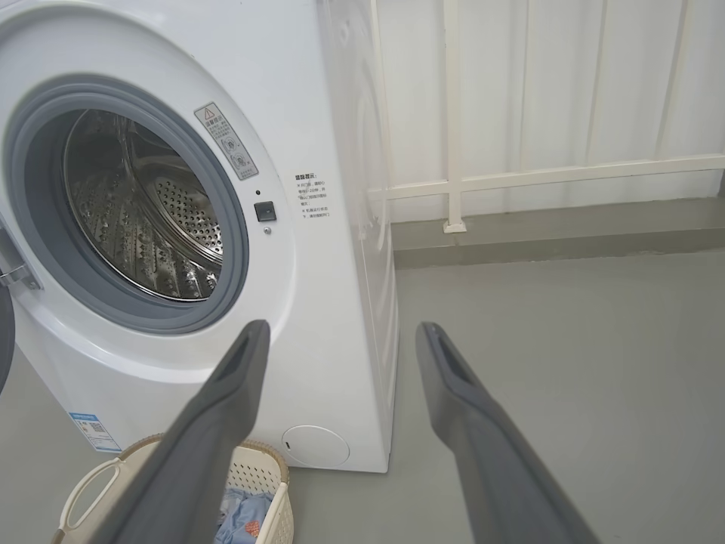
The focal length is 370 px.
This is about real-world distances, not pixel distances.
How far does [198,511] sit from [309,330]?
39.3cm

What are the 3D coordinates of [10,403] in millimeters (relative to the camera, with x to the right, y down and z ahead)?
(-874, 330, 834)

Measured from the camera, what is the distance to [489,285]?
103.3 cm

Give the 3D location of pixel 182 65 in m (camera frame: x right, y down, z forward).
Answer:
(-0.167, -0.192, 0.329)

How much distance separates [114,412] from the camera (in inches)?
22.96

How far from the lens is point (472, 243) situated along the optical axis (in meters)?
1.137

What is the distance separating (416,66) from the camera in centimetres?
101.4

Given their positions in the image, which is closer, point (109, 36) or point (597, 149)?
point (109, 36)

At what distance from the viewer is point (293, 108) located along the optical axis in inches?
12.81

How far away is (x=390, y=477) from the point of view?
1.898 ft

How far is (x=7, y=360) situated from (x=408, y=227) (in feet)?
3.497

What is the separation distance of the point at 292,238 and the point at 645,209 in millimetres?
1213

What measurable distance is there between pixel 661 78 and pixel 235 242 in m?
1.171

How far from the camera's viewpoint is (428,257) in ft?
3.797

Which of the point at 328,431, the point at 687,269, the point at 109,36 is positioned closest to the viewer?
the point at 109,36

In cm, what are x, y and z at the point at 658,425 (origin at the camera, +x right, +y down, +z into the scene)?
(45.8, 23.9, 60.3)

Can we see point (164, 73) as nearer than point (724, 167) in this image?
Yes

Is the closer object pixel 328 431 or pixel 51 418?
pixel 328 431

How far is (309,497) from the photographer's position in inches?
22.19

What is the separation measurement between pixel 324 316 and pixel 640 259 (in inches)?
39.70

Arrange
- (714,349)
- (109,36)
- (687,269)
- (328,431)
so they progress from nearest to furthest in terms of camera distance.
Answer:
(109,36) < (328,431) < (714,349) < (687,269)

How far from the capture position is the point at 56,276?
476 millimetres

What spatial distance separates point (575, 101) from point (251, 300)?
3.413 ft
